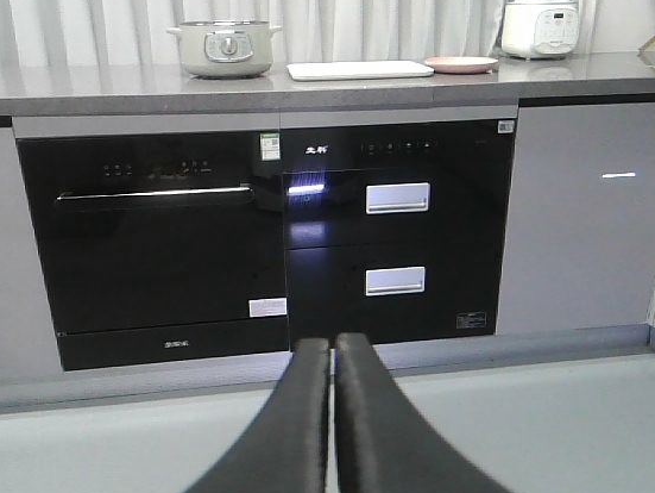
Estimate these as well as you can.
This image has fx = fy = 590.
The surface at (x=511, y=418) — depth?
1.54 metres
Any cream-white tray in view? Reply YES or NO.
YES
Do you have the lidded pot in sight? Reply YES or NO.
YES
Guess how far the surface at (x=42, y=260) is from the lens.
1.42 metres
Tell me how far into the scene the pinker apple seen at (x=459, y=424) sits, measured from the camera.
can't see any pinker apple
